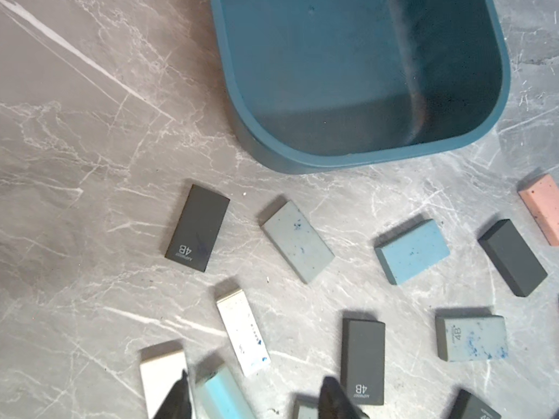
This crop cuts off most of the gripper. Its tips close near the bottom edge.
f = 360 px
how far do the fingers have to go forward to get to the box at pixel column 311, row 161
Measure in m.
0.100 meters.
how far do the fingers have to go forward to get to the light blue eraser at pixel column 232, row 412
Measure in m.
0.064 meters.
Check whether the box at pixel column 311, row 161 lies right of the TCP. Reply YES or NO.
YES.
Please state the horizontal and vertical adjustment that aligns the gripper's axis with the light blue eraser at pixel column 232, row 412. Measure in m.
0.014 meters to the left and 0.102 meters down.
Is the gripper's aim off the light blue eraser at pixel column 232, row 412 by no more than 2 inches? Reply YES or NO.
NO.
